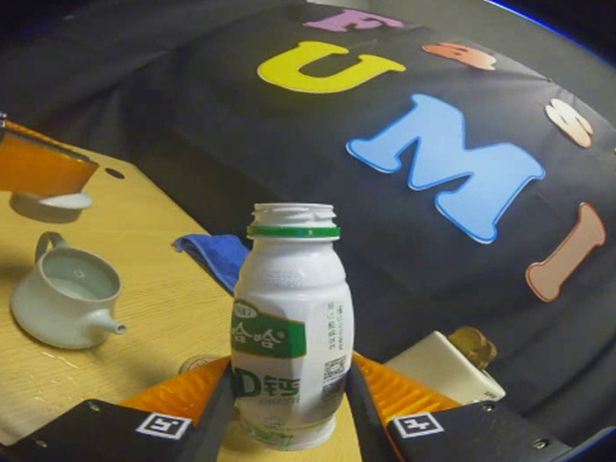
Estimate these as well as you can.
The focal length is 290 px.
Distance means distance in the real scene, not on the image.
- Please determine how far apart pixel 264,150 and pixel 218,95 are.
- I'd say 25.5 centimeters.
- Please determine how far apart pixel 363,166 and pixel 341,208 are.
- I'd say 11.8 centimeters.
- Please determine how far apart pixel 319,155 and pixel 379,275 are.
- I'd say 33.0 centimeters.
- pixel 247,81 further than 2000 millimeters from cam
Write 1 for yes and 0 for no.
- 0
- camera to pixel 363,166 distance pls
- 62.1 centimeters.
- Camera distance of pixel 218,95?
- It's roughly 71.9 centimeters from the lens.
